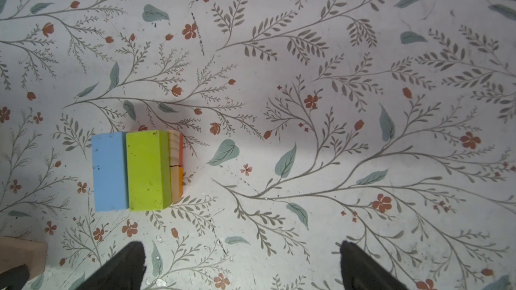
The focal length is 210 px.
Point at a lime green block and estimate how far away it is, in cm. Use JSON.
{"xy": [146, 170], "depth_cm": 16.5}
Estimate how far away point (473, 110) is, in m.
0.179
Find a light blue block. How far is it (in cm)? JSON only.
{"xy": [110, 172], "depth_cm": 16.9}
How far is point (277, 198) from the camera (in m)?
0.195
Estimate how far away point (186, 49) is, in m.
0.215
